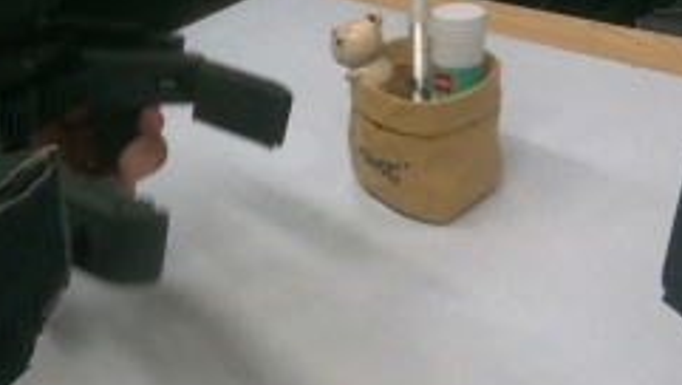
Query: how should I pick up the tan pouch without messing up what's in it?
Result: Grip it gently around the sides and keep it upright so nothing spills out.
Query: How far off is pixel (598, 75) from whoever took this picture? Roughly is fine.
Result: 43 centimeters
Query: Guess how far pixel (533, 137) is from the lens. Roughly is fine.
Result: 39 centimeters
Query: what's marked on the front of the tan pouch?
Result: small dark handwritten-style lettering
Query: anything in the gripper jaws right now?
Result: no object, but fingers of a hand are visible by them
Query: Depth reading at pixel (400, 295)? Roughly is fine.
Result: 30 centimeters
Query: How far back from the lens is the glue stick @ (459, 38)? Roughly is fine.
Result: 29 centimeters
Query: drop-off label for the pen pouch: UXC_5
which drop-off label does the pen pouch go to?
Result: UXC_5
